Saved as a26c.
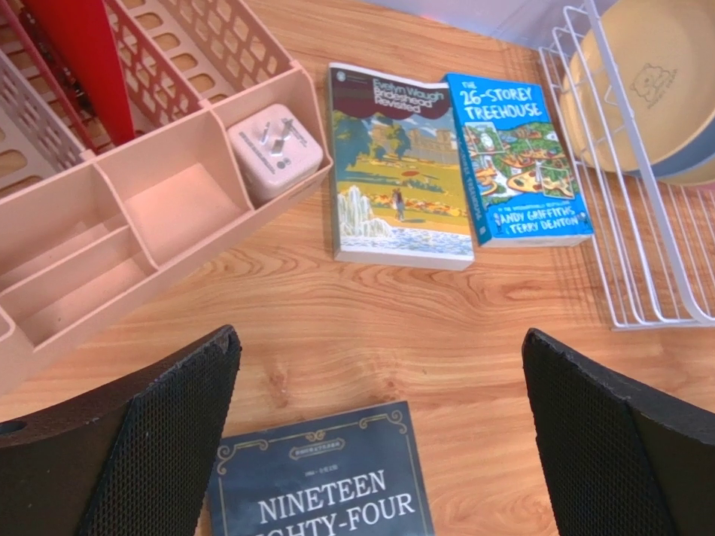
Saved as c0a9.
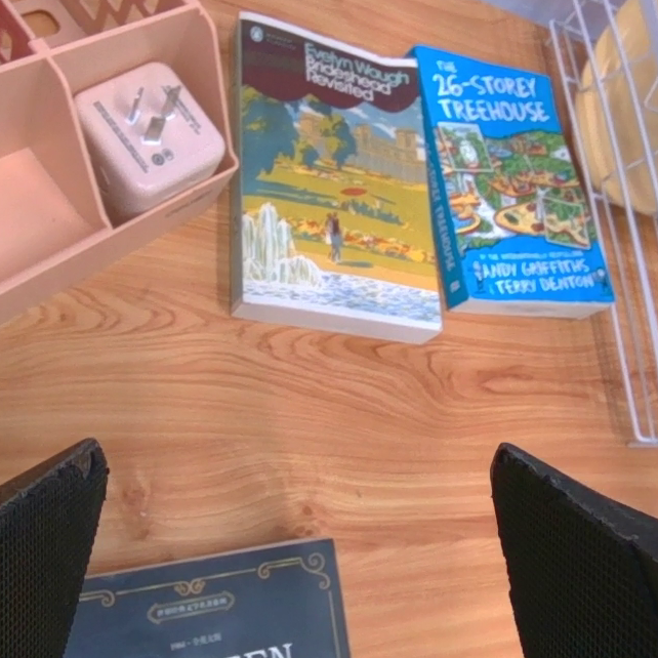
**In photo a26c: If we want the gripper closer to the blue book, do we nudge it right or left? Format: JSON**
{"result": "right"}

